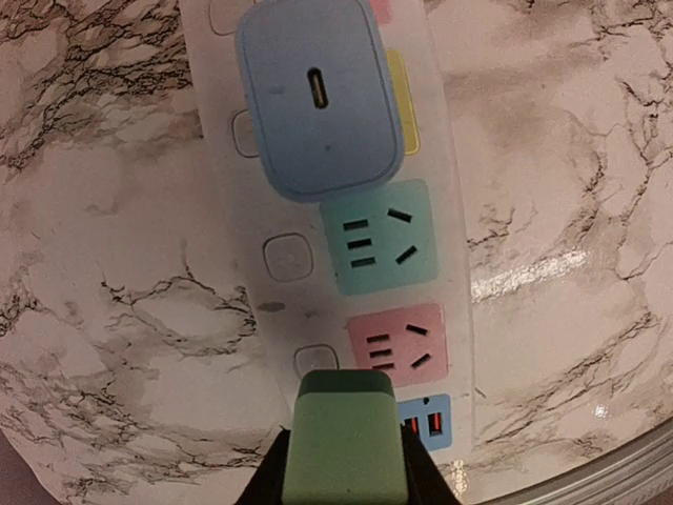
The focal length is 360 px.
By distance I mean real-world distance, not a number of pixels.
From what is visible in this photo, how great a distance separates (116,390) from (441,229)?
0.201 m

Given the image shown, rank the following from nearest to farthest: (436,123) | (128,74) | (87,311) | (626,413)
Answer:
1. (436,123)
2. (128,74)
3. (87,311)
4. (626,413)

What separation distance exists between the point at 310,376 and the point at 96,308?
13.8cm

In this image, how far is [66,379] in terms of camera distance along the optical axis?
175 mm

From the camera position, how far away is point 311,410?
0.262 feet

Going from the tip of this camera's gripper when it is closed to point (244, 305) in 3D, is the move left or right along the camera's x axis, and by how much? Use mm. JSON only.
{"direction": "left", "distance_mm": 45}

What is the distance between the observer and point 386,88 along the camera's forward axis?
0.201ft

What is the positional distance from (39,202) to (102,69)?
3.09 inches

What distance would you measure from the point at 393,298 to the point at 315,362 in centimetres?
3.8

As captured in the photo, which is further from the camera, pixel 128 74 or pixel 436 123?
pixel 128 74

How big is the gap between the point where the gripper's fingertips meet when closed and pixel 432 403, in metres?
0.054

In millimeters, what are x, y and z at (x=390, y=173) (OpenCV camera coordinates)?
(9, -16, 66)

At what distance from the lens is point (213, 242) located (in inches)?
5.71

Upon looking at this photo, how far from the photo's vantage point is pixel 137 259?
14.8 cm

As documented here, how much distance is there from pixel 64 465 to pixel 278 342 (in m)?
0.282

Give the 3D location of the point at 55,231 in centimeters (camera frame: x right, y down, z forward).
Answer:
(-15.1, -1.5, 14.5)

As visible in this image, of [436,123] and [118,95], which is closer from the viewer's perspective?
[436,123]

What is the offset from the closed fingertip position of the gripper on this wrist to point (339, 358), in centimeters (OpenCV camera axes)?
(-0.2, -1.7, 3.4)

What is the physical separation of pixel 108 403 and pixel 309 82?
0.222m

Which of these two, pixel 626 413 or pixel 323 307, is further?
pixel 626 413

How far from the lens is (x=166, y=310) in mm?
156

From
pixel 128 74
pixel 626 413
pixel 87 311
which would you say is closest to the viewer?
pixel 128 74

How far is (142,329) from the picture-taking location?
16.0 cm

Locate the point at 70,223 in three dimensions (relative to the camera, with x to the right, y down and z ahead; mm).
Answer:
(-137, -18, 143)

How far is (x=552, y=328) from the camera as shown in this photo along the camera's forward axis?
6.14 inches

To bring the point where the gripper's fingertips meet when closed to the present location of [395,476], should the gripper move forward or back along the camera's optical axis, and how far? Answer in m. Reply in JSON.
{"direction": "back", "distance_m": 0.030}

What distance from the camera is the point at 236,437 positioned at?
0.593 ft
